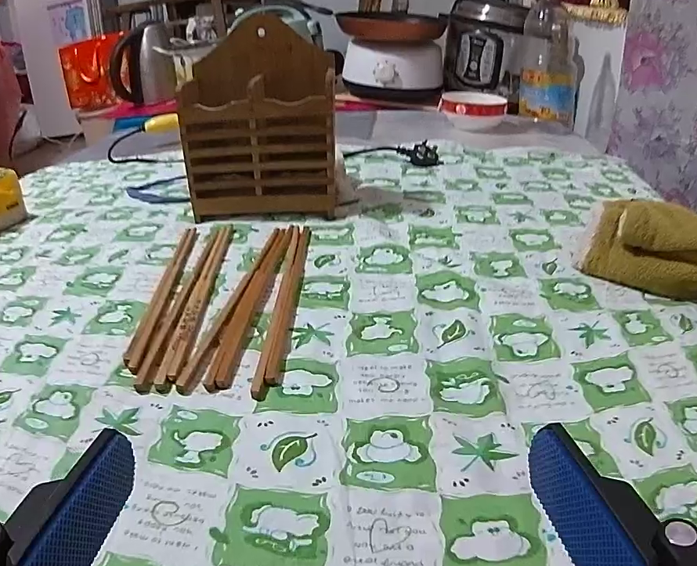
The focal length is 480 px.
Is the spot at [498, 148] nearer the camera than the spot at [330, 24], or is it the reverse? The spot at [498, 148].
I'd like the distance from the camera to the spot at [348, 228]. Around 43.1 centimetres.
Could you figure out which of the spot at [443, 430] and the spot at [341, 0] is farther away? The spot at [341, 0].
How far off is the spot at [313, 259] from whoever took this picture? Around 38.6 centimetres.
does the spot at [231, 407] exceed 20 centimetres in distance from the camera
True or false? True.
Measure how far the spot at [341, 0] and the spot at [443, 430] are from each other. Around 255.3 centimetres.
